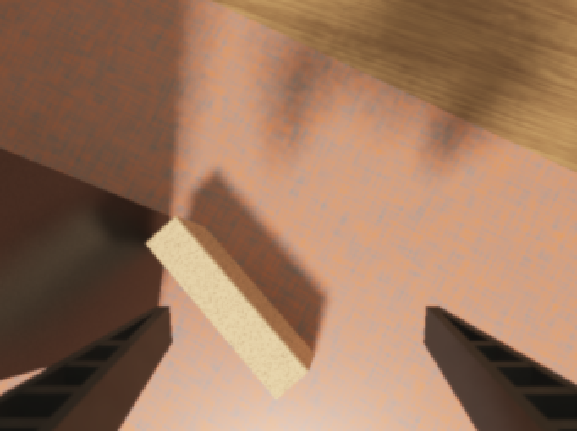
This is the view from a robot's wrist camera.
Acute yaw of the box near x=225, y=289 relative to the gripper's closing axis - 49°
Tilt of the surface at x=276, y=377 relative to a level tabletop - 0°
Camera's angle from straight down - 11°
